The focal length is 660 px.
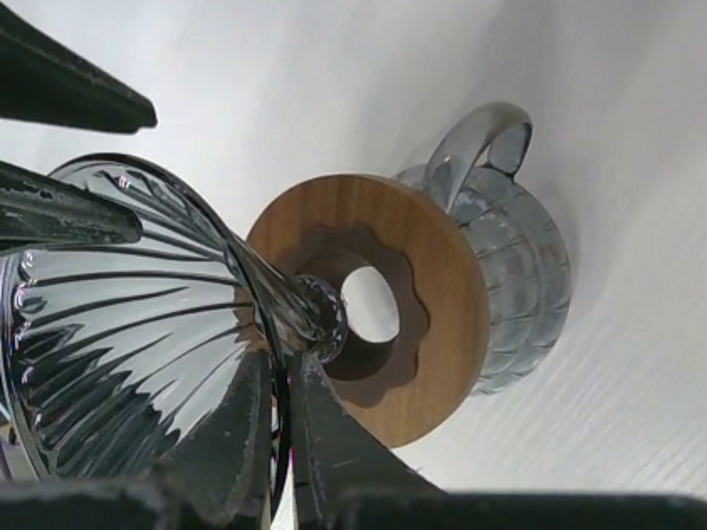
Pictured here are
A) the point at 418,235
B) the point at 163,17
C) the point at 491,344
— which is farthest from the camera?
the point at 163,17

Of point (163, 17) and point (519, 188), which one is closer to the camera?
point (519, 188)

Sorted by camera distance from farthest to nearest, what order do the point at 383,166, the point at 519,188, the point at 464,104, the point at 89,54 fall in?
the point at 89,54
the point at 383,166
the point at 464,104
the point at 519,188

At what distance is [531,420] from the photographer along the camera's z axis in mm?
315

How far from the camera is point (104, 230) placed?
0.541ft

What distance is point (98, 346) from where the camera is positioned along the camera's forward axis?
0.626 ft

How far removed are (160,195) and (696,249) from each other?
21.6 centimetres

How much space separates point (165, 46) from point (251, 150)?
0.307 ft

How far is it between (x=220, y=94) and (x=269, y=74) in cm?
3.7

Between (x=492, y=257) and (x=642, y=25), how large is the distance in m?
0.110

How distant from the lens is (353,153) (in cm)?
34.7

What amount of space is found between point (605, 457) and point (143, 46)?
1.158 ft

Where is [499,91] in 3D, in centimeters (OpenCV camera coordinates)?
(6.5, -7.8, 30.6)

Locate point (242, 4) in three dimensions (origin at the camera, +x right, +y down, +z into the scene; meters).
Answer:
(-0.063, -0.147, 0.371)

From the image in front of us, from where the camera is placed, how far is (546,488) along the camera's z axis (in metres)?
0.316

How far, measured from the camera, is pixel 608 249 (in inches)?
11.43

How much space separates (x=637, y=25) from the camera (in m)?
0.275

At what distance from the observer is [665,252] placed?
279 mm

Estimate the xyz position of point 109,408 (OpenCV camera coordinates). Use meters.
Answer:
(-0.073, 0.043, 0.189)

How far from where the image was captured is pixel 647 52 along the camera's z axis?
0.274m

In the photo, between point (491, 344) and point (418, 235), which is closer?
point (418, 235)

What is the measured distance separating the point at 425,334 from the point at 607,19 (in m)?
0.159

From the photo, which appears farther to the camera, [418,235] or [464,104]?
[464,104]
